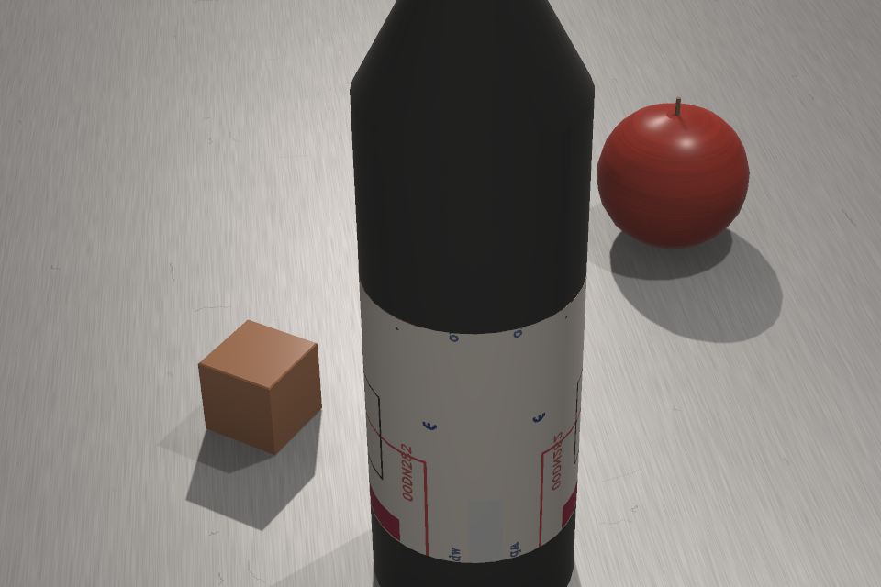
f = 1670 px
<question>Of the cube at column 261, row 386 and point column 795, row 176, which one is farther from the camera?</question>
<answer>Point column 795, row 176.</answer>
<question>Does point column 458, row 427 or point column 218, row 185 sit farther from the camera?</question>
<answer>Point column 218, row 185.</answer>
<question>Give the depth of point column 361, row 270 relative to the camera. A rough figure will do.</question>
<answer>Approx. 25 inches.</answer>
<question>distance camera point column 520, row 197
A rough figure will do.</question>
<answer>Approx. 23 inches.</answer>
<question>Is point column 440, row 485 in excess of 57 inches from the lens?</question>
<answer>No.</answer>
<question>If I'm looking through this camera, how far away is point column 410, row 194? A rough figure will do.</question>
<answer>Approx. 23 inches.</answer>
